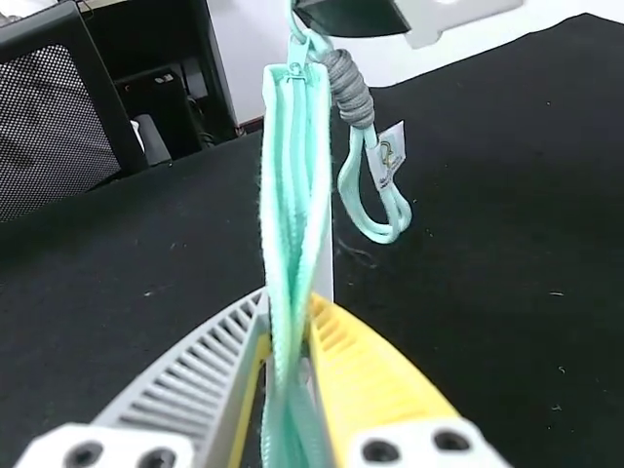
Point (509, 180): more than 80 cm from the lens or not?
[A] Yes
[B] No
B

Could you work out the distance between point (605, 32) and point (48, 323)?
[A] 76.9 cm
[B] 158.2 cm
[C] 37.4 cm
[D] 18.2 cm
A

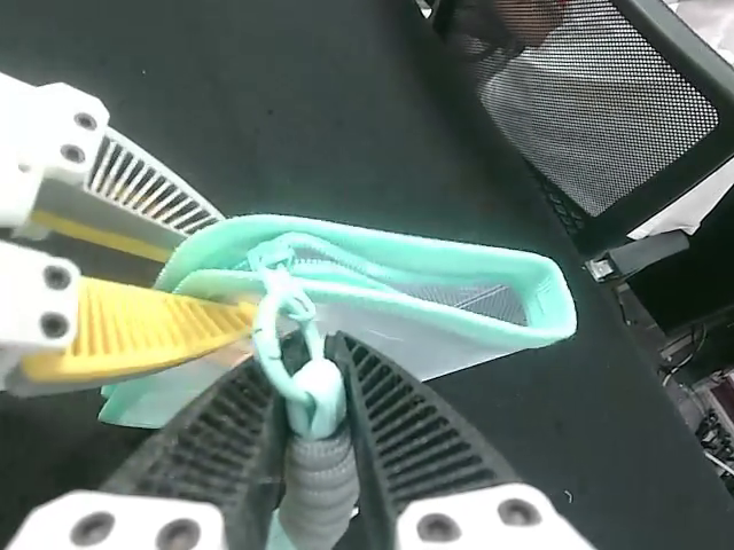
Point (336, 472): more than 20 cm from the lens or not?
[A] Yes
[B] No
B

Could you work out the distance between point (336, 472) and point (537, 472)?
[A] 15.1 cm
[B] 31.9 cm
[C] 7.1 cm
B

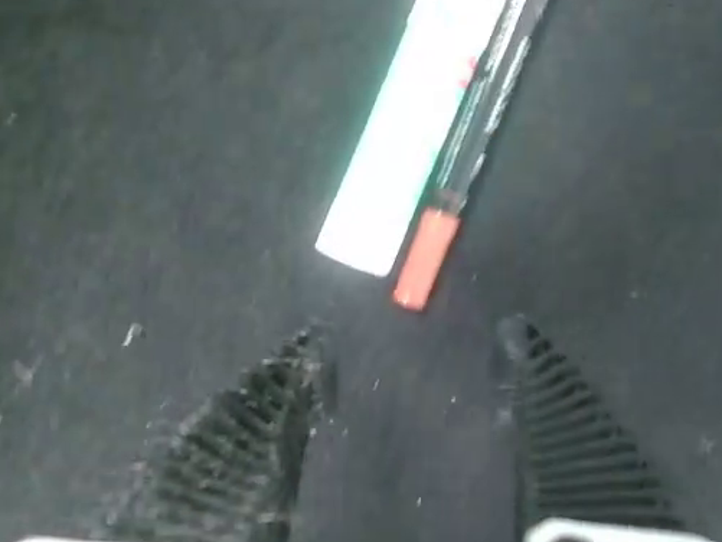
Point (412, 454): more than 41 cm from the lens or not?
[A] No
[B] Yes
A

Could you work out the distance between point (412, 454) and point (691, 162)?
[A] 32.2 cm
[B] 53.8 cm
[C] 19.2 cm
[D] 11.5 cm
D

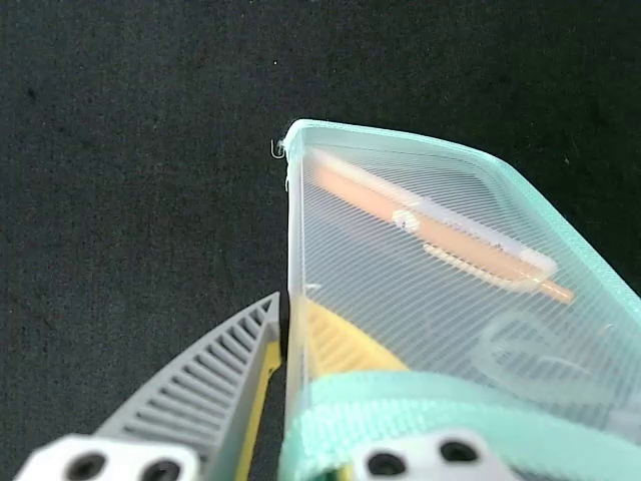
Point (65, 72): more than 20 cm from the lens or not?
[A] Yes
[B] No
A

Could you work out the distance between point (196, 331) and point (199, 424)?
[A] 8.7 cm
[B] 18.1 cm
B

